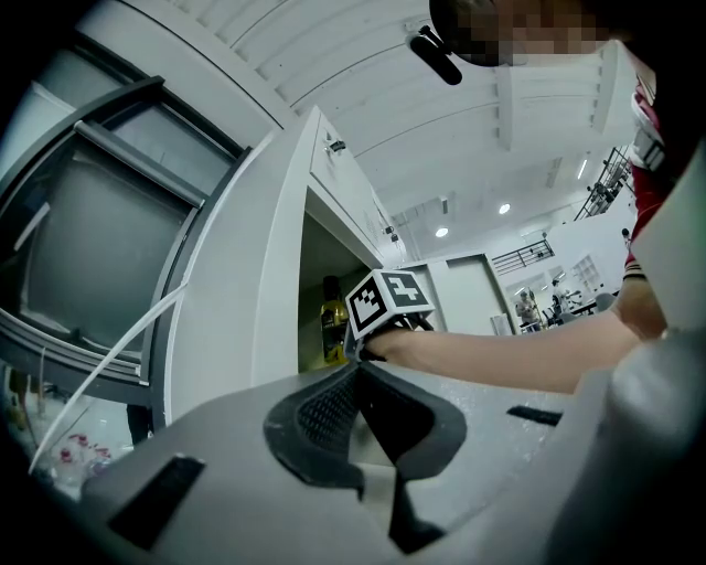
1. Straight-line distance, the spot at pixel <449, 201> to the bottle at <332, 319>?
473.8 cm
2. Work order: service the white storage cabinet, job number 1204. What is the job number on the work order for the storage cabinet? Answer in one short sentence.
The job number is 1204.
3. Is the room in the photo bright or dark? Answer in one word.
Bright
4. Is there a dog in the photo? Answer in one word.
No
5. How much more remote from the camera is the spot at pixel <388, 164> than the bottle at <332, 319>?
121.4 cm
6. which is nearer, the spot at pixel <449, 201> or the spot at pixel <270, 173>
The spot at pixel <270, 173>
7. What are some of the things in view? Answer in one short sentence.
A white cabinet, a bottle, a cube with black-and-white markers, a person's arm, a window and black gripper jaws are in view.
